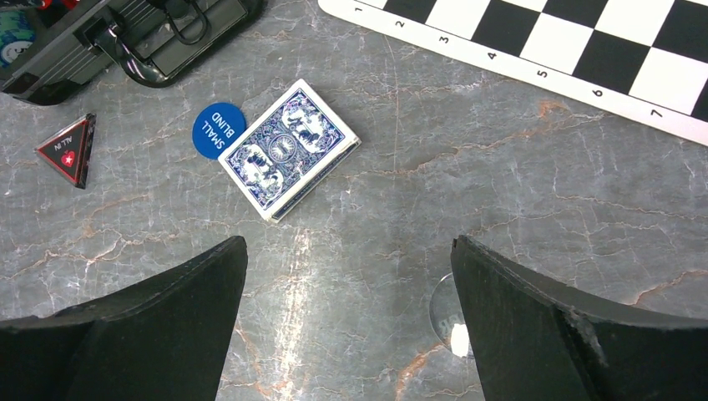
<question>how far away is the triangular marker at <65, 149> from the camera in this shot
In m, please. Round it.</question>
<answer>0.33</answer>
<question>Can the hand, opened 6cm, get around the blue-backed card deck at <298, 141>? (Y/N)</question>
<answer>N</answer>
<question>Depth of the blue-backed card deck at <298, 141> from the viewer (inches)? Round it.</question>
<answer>10</answer>
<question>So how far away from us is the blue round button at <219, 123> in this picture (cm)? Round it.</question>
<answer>30</answer>
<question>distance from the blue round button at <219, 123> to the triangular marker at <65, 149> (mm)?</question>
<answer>156</answer>
